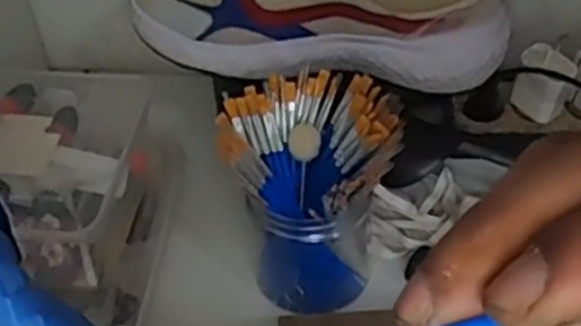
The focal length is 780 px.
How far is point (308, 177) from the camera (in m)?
0.495
